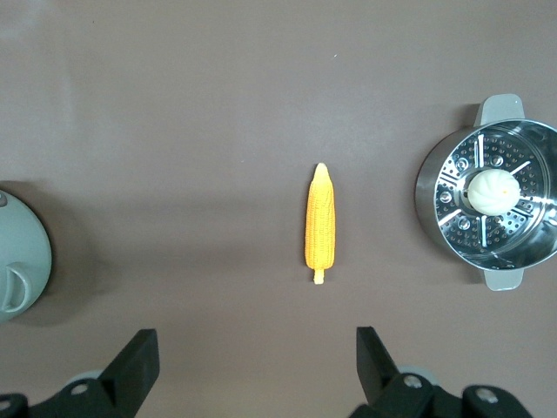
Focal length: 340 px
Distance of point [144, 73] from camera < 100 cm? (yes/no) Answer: yes
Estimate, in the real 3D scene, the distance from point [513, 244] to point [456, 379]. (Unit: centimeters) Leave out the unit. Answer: 27.7
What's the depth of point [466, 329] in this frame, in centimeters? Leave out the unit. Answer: 62.3
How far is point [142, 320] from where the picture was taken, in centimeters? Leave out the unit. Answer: 62.6
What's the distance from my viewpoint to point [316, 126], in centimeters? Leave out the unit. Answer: 57.6
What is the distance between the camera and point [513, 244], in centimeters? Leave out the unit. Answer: 59.3
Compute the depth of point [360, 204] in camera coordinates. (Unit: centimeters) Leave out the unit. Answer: 59.4
